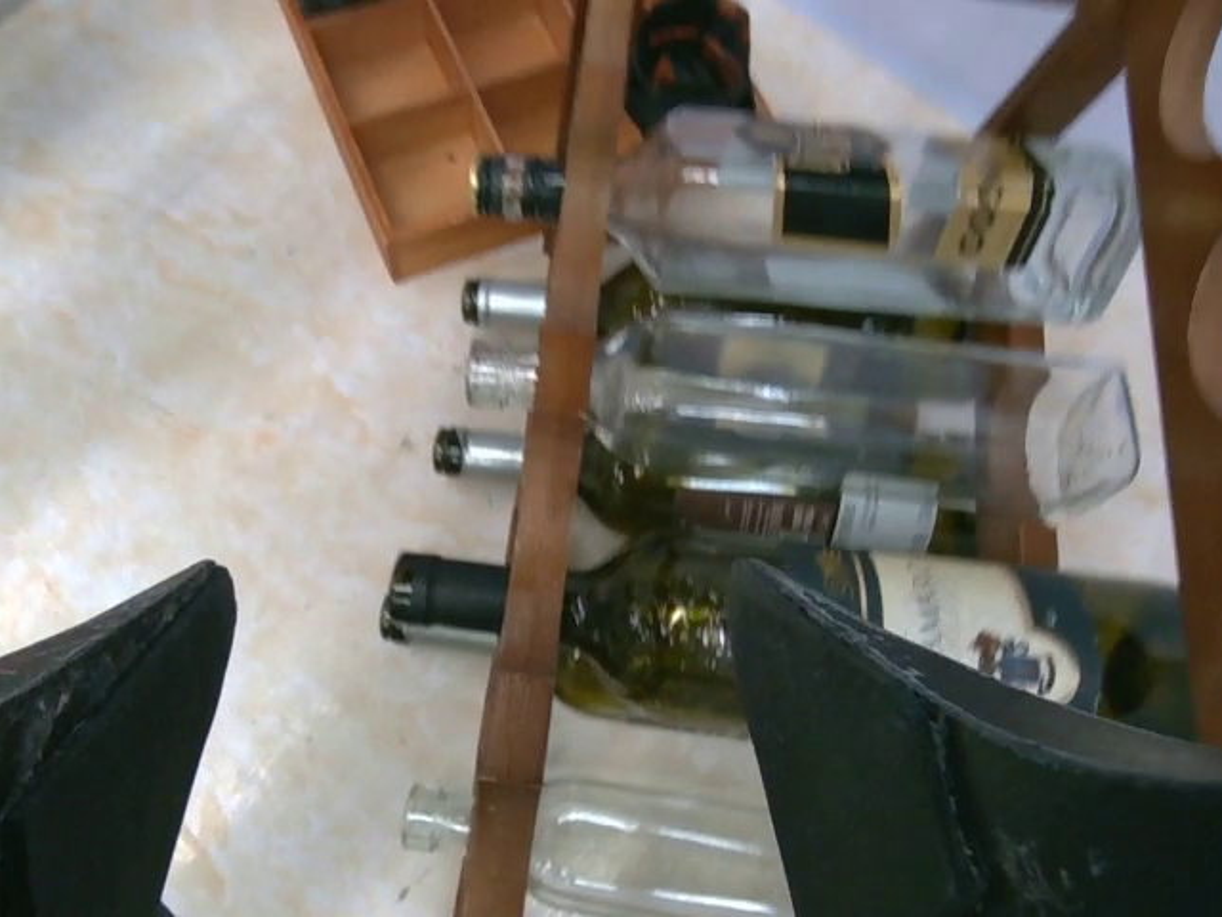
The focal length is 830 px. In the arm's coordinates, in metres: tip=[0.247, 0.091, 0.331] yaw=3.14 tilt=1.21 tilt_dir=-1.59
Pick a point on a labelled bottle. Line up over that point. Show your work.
Labelled bottle: pixel (779, 211)
Where the gripper would land: (467, 697)
Offset right in the picture: about 0.125 m
Offset up in the picture: about 0.181 m
Picture right, in the arm's axes = (cos(yaw), sin(yaw)) = (cos(3.14), sin(3.14)) = (-1.000, 0.002)
Picture up, in the arm's axes = (-sin(yaw), cos(yaw)) = (-0.002, -1.000)
Move = offset right * picture right + offset up * picture up = 0.125 * (-1.000, 0.002) + 0.181 * (-0.002, -1.000) = (-0.125, -0.181) m
New position = tip + move = (0.247, 0.091) + (-0.125, -0.181) = (0.122, -0.090) m
Distance to move = sqrt((-0.125)^2 + (-0.181)^2) = 0.220 m
Lined up to begin with (within 0.02 m)? 0.220 >= 0.02, so no
